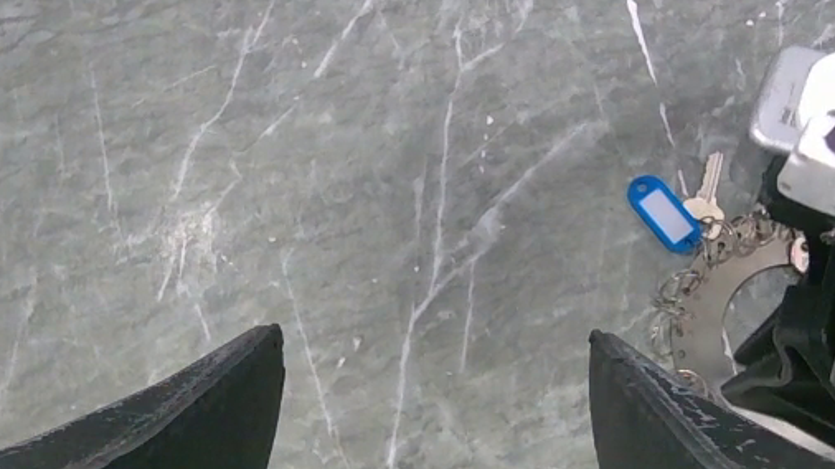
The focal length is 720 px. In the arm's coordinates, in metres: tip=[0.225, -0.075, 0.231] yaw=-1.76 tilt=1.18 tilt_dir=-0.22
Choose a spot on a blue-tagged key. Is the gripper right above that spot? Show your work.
Blue-tagged key: at (677, 228)
Where the gripper would land: (419, 419)
Gap right in the image ≈ 0.137 m
Gap up in the image ≈ 0.104 m
Image right, in the arm's axes = (cos(yaw), sin(yaw)) = (cos(-1.76), sin(-1.76)) = (-0.188, -0.982)
Image up, in the arm's axes = (-sin(yaw), cos(yaw)) = (0.982, -0.188)
Move = gap right × image right + gap up × image up = 0.137 × (-0.188, -0.982) + 0.104 × (0.982, -0.188) = (0.076, -0.154) m
New position = tip + move = (0.225, -0.075) + (0.076, -0.154) = (0.301, -0.229) m
Length of the move = √(0.076² + (-0.154)²) = 0.172 m
Lined up (within 0.02 m)? 0.172 ≥ 0.02, so no
